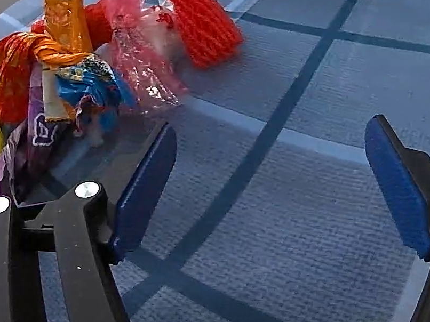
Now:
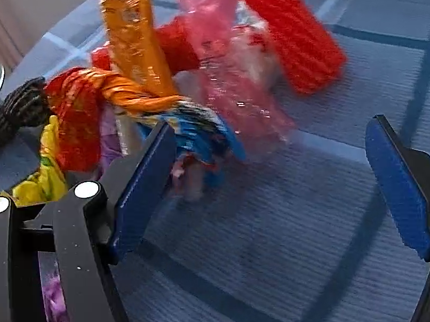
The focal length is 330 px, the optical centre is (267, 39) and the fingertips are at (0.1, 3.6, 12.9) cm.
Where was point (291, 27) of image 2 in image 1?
[192, 8]
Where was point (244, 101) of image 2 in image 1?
[144, 66]
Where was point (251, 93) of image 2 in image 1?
[151, 60]
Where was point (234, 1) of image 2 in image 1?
out of view
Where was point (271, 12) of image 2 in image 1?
out of view
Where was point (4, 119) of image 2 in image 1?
out of view
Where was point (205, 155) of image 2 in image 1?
[99, 99]
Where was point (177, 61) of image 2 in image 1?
[97, 32]
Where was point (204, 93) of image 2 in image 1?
[114, 58]
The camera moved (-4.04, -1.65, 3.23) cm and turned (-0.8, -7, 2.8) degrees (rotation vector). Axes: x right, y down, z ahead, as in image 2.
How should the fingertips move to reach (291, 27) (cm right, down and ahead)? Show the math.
In image 1: (192, 8)
Lens distortion: small
Corrected for the turn = (192, 8) rotated by (0.8, 7, -2.8) degrees = (232, 7)
Shift in x = 232 - 291 = -59 px
Pixels from centre = 232 - 267 = -35 px
Depth = (focal length · move right - pixels from centre · move ahead) / shift = (330 · (-4.04) - (-35) · 3.23) / (-59) = (-1333.2 - (-113.05)) / (-59) = -1220.15 / (-59) = 20.7 cm
Right of the camera = (x - centre x) · depth / focal length = (291 - 267) · 20.7 / 330 = 1.5 cm
Down from the camera = (y - centre y) · depth / focal length = (27 - 39) · 20.7 / 330 = -0.8 cm
Offset = (right, down, depth) - fingertips = (1.5, -0.8, 20.7) - (0.1, 3.6, 12.9) = (1.4, -4.4, 7.8) cm
Between the fingers? no
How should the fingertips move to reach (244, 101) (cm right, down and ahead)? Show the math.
In image 1: (144, 66)
Lens distortion: too large to triangulate
Estimated depth ≈ 17.8 cm
Right of the camera = (x - centre x) · depth / focal length = (244 - 267) · 17.8 / 330 = -1.2 cm
Down from the camera = (y - centre y) · depth / focal length = (101 - 39) · 17.8 / 330 = 3.3 cm
Offset = (right, down, depth) - fingertips = (-1.2, 3.3, 17.8) - (0.1, 3.6, 12.9) = (-1.3, -0.3, 4.9) cm
Between the fingers? no
